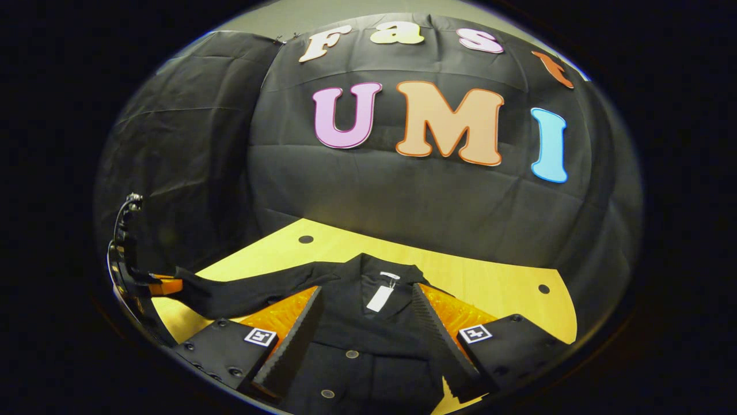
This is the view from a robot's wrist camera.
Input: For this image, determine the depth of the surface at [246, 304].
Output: I'd say 0.322 m.
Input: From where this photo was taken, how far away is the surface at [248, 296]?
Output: Somewhere near 0.344 m.
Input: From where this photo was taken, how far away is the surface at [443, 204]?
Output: Somewhere near 0.599 m.
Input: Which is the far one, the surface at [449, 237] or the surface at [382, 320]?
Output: The surface at [449, 237], I'd say.
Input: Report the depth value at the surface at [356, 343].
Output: Roughly 0.274 m from the viewpoint.
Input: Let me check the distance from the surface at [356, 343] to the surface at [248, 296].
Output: Straight line: 0.266 m.
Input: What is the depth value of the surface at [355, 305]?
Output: Maybe 0.368 m.
